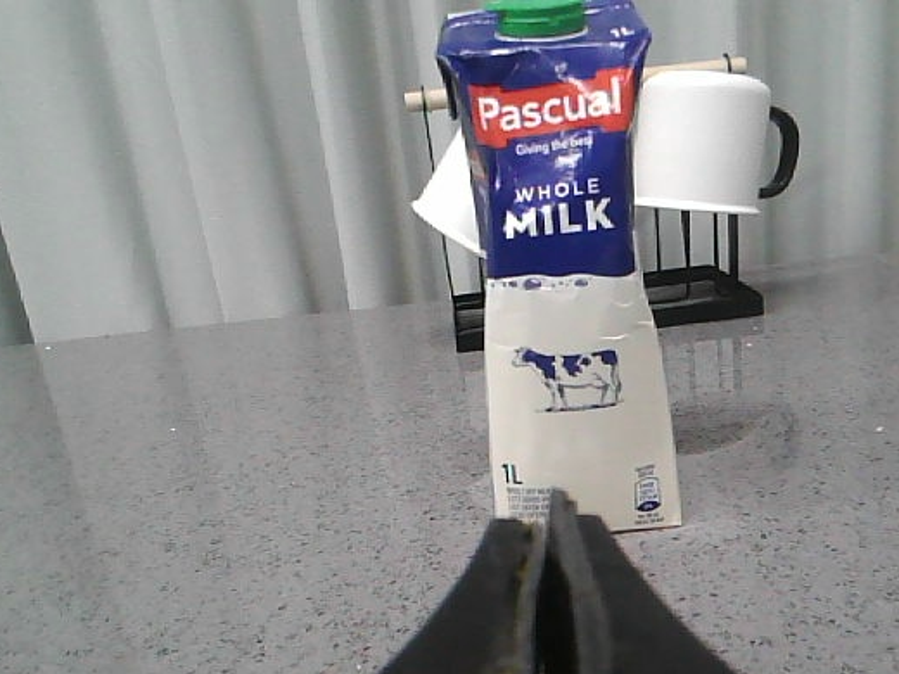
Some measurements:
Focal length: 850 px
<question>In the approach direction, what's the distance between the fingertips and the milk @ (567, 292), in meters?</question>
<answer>0.191 m along the approach axis.</answer>
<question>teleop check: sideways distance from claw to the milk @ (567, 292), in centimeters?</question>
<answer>It comes to 1.2 cm to the right.</answer>
